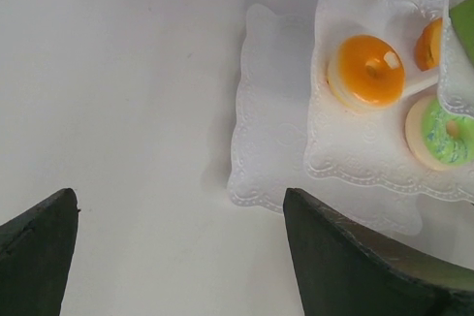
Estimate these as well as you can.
Prompt: In a per-half count of items, which half's total, left or right, does the orange doughnut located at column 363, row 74 add to?
a: left b: right
Response: b

Prompt: Which side of the orange doughnut do I nudge, left or right, so it ends up farther from the middle of the image?
a: left b: right
Response: a

